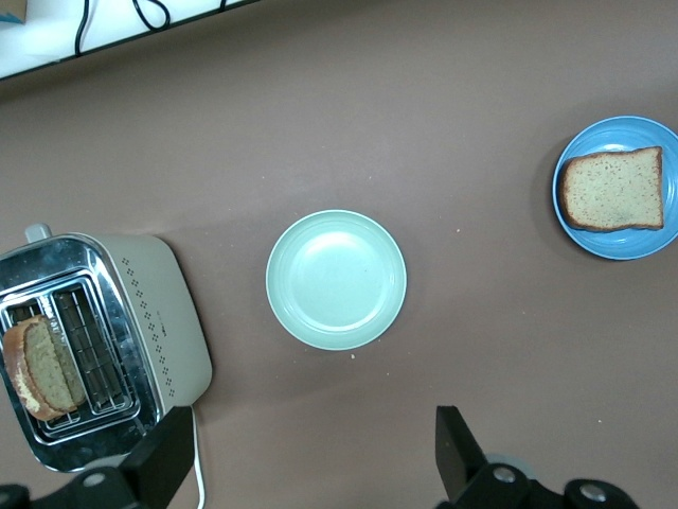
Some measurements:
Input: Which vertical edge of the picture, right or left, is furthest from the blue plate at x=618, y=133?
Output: Left
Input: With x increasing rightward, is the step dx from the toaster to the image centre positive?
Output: Yes
